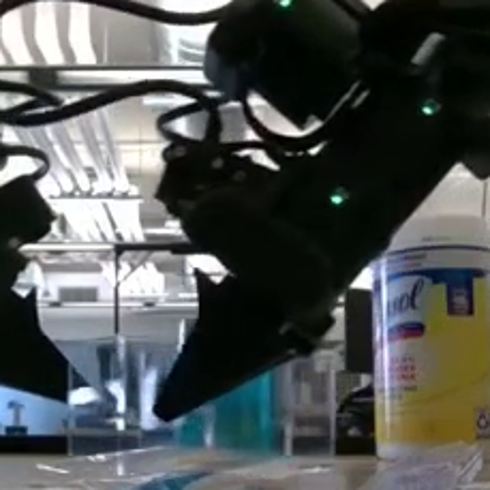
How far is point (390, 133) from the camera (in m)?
0.324
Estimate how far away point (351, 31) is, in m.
0.328
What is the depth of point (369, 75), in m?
0.358
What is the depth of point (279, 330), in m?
0.321
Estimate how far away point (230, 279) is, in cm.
32.3
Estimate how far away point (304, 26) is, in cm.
32.5
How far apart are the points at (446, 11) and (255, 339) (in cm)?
17.2
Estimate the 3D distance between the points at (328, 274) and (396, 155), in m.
0.063
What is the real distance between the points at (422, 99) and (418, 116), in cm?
0.9
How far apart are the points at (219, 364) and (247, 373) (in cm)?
1.5
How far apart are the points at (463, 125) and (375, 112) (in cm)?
4.1
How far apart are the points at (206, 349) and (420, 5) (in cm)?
18.7
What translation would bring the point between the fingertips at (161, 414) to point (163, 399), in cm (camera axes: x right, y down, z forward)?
0.1, -0.8, -0.6
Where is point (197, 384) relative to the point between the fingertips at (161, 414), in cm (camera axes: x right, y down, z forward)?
1.9, -1.6, -1.4
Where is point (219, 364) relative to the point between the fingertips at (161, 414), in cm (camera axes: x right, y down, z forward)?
2.9, -2.6, -1.7
